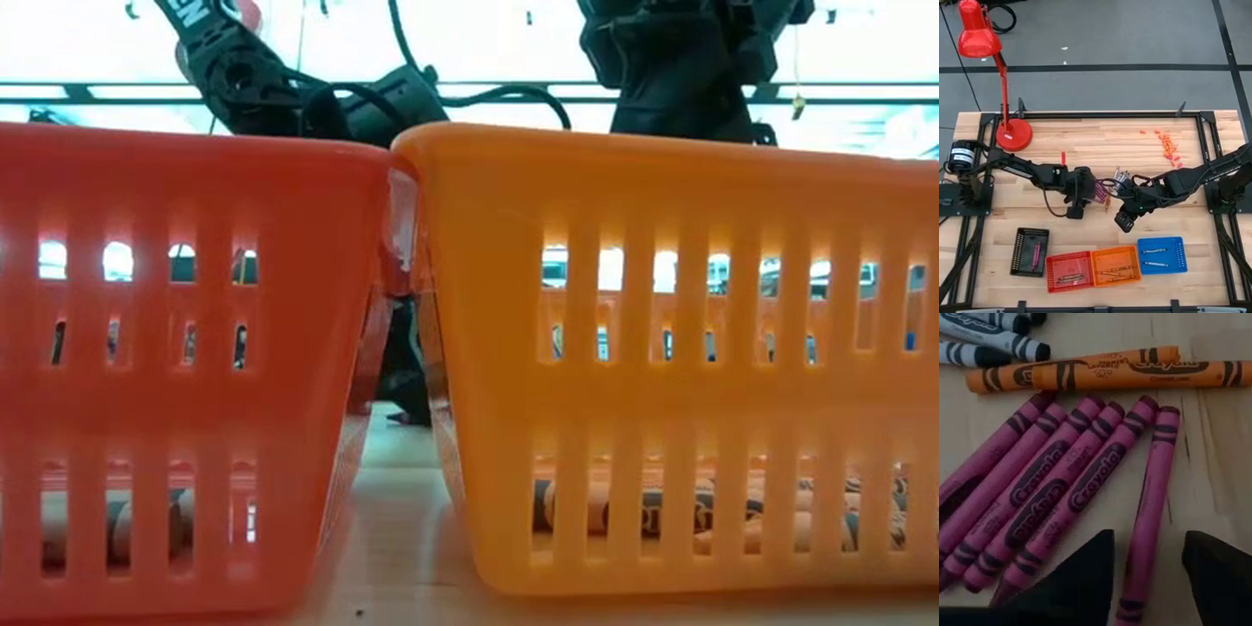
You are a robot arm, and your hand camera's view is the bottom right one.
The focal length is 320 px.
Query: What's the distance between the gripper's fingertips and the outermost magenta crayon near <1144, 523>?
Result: 1.0 cm
